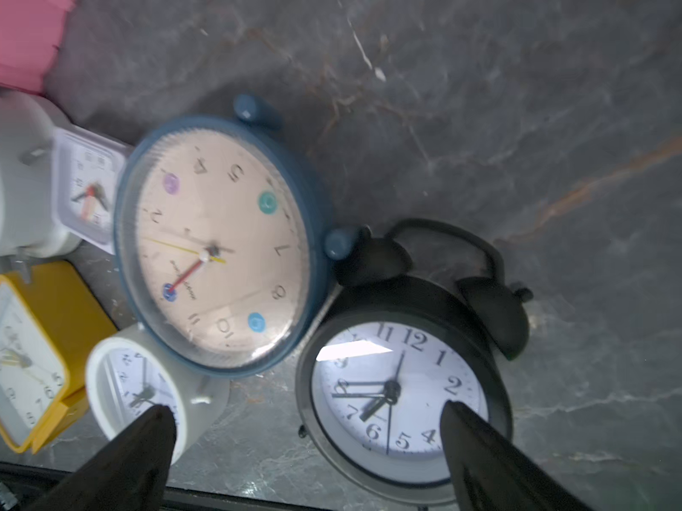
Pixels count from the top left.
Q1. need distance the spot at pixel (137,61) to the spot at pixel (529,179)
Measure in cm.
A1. 22.4

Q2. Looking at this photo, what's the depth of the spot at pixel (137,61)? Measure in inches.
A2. 6.4

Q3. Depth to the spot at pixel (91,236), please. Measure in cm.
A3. 16.4

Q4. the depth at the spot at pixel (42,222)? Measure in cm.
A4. 17.3

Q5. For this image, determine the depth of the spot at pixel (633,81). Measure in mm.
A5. 117

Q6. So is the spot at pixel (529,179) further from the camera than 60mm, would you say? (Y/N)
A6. Y.

